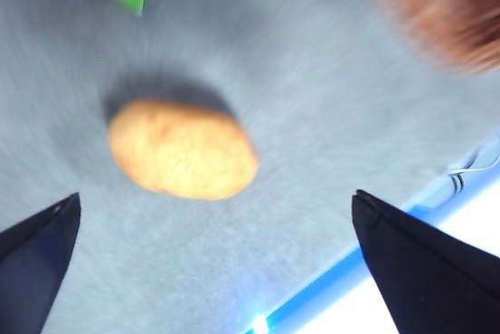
(1) Distance of the potato at <182, 150> from the lens? In metres, please. Number only.
Solution: 0.23
(2) can u tell if the potato at <182, 150> is left or right of gripper
Solution: left
